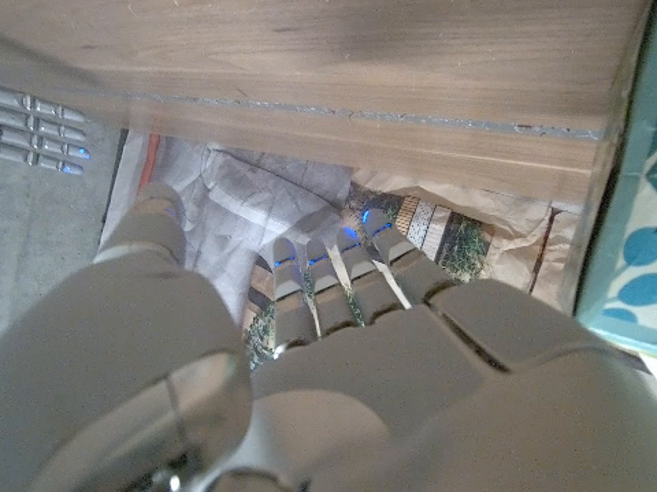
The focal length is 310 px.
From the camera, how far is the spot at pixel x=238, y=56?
11.2 inches.
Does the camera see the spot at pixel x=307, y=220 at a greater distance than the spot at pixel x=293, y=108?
Yes.
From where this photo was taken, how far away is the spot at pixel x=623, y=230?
4.1 inches.
